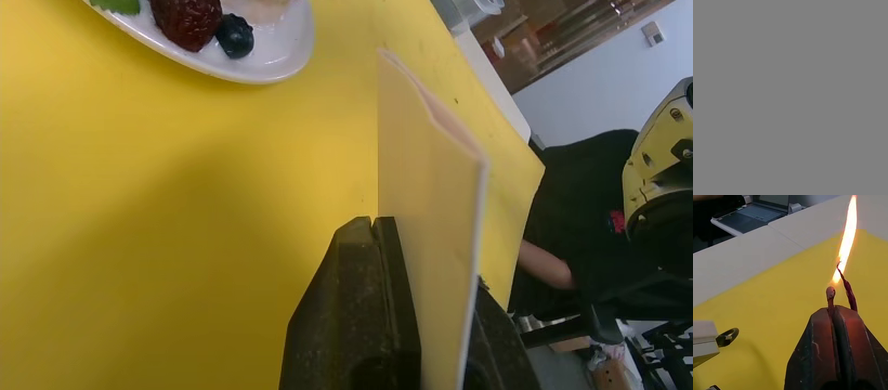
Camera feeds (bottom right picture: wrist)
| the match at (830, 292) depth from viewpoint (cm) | 11.4 |
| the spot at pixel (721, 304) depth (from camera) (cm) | 38.5 |
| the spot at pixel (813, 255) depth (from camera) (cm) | 45.4 |
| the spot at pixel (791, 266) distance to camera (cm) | 43.5 |
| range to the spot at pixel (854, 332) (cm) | 7.0 |
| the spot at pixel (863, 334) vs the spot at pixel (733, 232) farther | spot at pixel (733, 232) |
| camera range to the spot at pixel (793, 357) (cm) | 6.9 |
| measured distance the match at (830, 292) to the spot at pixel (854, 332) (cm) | 4.6 |
